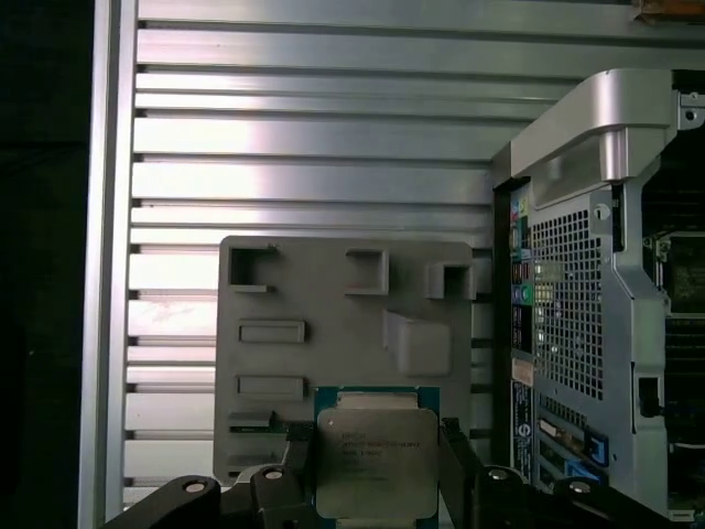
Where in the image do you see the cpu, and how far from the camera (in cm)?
(377, 464), 15.1 cm

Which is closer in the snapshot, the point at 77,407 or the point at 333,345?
the point at 333,345

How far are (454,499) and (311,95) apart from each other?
1.150 ft

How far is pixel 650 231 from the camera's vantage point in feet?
1.221

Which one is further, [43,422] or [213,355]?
[43,422]

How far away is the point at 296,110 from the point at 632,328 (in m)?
0.307

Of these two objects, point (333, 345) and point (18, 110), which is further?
point (18, 110)

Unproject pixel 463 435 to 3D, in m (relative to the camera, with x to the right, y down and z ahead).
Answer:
(0.037, 0.054, 0.142)

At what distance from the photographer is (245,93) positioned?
0.387 meters

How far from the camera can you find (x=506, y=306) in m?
0.371

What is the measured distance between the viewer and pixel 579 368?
0.874 feet

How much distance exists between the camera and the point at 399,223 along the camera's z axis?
38.8 cm

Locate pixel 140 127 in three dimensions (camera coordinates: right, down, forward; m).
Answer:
(-0.185, -0.125, 0.382)

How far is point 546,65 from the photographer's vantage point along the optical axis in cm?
39.9

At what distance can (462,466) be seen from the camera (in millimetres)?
122

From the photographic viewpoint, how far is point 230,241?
37.2 centimetres

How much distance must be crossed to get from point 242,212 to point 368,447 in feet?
0.906

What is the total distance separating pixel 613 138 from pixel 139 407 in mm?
397
